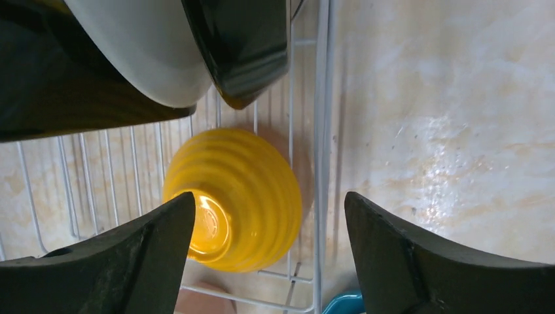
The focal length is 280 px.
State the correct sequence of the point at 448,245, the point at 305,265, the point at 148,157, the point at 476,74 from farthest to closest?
the point at 148,157 > the point at 305,265 > the point at 476,74 > the point at 448,245

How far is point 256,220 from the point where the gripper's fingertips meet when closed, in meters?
0.054

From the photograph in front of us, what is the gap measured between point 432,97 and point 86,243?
0.725 feet

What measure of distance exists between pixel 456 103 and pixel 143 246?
0.708 feet

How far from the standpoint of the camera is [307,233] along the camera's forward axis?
253 millimetres

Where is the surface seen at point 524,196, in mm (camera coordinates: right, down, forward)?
(177, 27, 200)

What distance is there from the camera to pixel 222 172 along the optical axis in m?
0.201

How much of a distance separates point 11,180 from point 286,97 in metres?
0.379

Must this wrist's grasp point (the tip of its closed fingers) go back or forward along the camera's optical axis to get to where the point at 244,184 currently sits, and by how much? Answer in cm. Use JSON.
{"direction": "forward", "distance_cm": 5.0}

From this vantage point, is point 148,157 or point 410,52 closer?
point 410,52

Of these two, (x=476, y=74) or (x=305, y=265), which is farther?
(x=305, y=265)

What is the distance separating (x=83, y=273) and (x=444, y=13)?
24.2 centimetres

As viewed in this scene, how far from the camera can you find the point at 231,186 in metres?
0.196

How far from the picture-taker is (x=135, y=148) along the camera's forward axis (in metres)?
0.292

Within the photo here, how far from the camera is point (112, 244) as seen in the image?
8.0 centimetres

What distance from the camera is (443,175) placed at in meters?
0.213

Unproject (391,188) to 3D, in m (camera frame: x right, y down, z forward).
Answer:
(0.091, 0.023, 0.226)

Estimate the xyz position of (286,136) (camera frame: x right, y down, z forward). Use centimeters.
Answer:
(0.7, -1.9, 24.3)

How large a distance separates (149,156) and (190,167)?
4.13 inches

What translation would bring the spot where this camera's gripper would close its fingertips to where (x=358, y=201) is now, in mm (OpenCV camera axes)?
(40, -1, -22)

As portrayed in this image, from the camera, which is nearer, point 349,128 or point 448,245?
point 448,245

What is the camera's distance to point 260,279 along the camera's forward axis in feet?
0.909

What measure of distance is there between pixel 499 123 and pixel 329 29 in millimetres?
140

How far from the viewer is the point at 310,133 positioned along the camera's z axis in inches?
9.32

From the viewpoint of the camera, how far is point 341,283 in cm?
25.2

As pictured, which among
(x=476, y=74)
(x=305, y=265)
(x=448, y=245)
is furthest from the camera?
(x=305, y=265)

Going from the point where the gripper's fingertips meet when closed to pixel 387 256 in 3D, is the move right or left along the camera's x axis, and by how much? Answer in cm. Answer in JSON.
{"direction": "right", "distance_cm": 4.1}
